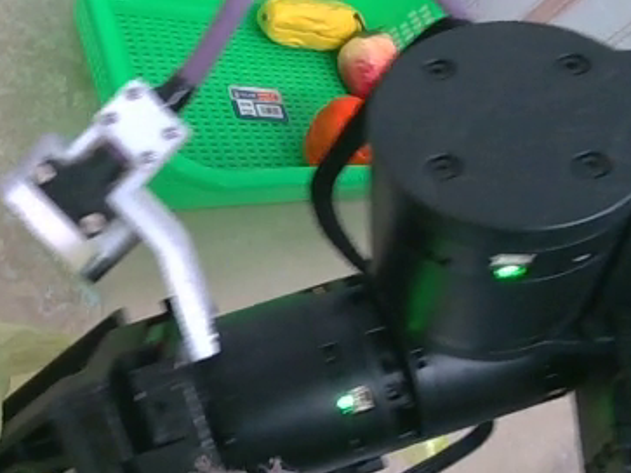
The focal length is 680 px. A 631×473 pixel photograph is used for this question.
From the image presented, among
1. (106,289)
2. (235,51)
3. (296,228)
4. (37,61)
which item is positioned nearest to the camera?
(106,289)

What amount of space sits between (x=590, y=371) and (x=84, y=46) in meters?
0.452

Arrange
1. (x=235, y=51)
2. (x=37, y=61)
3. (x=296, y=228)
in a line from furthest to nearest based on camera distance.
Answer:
(x=235, y=51)
(x=296, y=228)
(x=37, y=61)

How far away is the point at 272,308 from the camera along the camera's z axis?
0.202m

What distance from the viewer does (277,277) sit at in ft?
1.741

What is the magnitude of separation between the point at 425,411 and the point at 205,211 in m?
0.354

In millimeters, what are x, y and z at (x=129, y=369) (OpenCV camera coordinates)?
(-48, 35, 171)

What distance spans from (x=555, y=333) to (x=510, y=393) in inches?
1.30

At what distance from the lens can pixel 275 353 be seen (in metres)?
0.188

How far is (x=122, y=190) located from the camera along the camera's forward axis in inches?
7.15

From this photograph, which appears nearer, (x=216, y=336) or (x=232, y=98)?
(x=216, y=336)

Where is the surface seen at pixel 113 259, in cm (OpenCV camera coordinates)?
(-6.0, 0.7, 19.6)

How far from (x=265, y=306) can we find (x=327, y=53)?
521 millimetres

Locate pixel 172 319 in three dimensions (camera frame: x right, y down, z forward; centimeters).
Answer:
(-4.2, 2.4, 19.4)

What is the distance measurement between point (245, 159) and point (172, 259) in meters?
0.385

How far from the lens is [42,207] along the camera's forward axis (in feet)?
0.591

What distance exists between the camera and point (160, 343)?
0.180 meters

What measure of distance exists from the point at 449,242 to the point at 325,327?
6.5cm

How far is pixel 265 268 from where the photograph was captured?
527 millimetres

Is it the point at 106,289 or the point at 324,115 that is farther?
the point at 324,115

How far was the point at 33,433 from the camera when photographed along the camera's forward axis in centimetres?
16.5

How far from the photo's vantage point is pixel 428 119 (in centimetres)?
14.4
